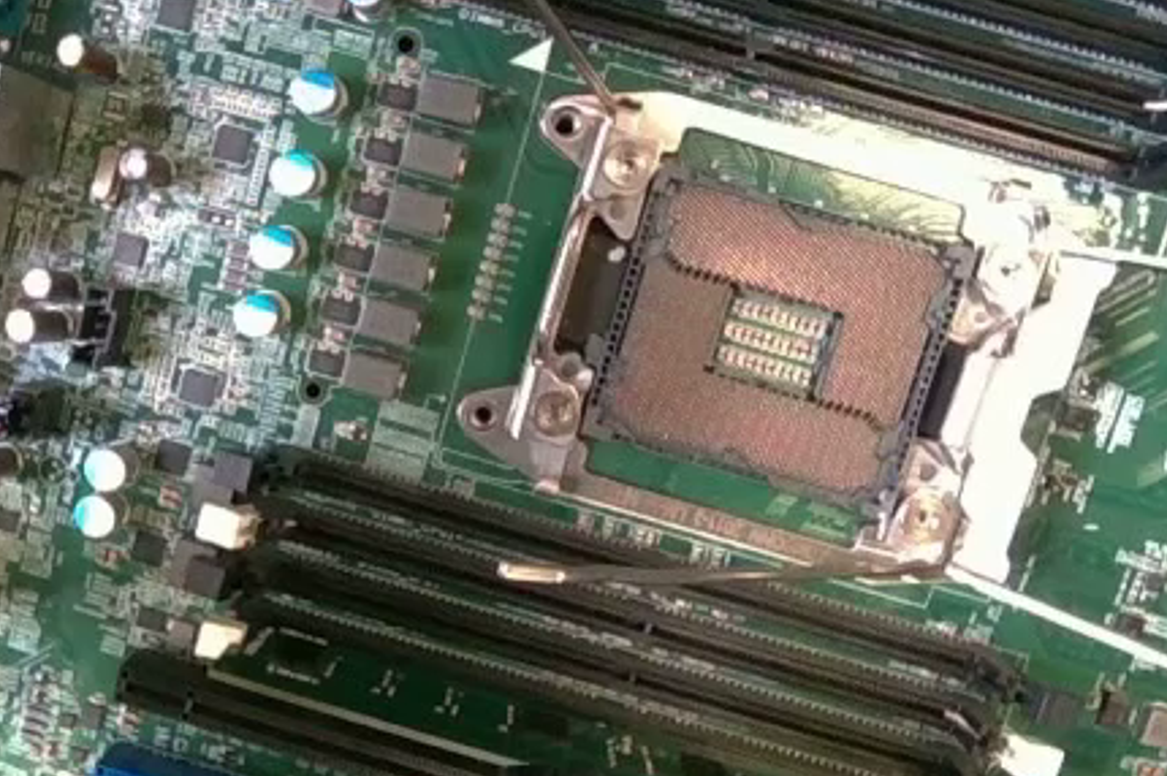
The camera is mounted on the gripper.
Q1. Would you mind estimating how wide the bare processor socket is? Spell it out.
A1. six centimetres

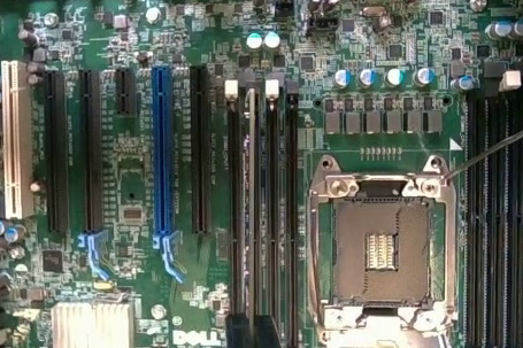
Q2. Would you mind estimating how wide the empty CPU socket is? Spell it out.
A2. five centimetres

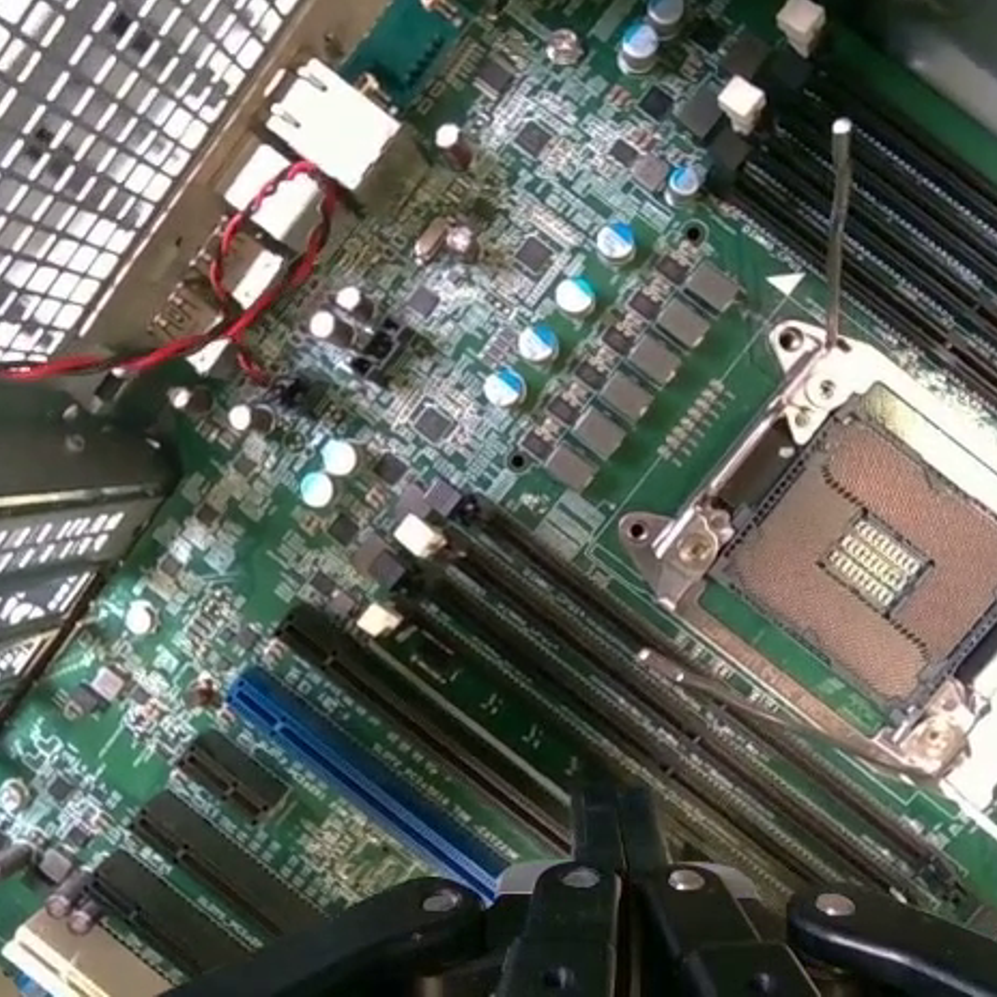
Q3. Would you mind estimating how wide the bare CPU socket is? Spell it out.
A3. six centimetres

